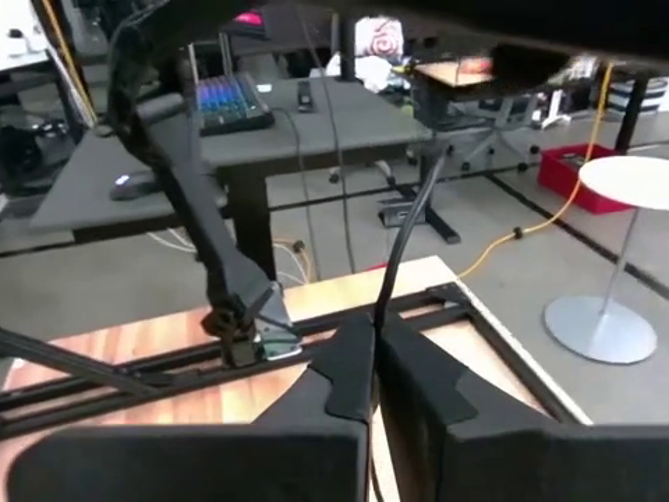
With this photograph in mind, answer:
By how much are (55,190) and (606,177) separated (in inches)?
62.27

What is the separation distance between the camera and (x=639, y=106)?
2697mm

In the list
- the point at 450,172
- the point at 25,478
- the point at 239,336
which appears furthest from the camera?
the point at 450,172

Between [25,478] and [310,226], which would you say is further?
[310,226]

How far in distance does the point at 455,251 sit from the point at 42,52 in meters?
2.504

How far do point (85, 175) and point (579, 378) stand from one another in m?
1.658

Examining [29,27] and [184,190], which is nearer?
[184,190]

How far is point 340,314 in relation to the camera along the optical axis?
74.3 cm

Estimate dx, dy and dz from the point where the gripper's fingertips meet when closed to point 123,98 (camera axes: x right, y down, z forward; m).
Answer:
(-0.233, -0.180, 0.365)

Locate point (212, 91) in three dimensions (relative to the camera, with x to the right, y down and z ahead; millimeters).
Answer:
(-302, -395, 1113)

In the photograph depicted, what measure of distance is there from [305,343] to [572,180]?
8.252 feet

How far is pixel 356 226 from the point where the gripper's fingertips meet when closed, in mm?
2464

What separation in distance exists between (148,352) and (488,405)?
740 millimetres

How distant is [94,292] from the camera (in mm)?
2141

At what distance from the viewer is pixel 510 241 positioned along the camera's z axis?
2354 millimetres

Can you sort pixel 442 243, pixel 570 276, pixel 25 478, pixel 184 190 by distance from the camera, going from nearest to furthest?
pixel 25 478 → pixel 184 190 → pixel 570 276 → pixel 442 243

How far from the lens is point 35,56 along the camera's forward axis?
246.2 centimetres

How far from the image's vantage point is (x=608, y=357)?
163.6cm

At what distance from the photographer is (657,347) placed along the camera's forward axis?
1.695m

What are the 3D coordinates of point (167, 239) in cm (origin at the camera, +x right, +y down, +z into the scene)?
(-93.1, -6.6, 251.8)

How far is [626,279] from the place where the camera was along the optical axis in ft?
6.735

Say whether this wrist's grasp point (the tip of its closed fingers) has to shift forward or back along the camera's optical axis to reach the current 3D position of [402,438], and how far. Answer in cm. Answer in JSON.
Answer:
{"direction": "back", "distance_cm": 3.1}

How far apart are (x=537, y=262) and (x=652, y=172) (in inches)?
30.36

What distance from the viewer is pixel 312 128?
939mm

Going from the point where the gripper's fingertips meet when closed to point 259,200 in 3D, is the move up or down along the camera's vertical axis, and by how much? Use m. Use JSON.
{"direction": "up", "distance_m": 0.120}

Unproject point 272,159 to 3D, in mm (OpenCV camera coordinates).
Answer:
(-116, -171, 847)

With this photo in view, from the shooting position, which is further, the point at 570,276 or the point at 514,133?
the point at 514,133
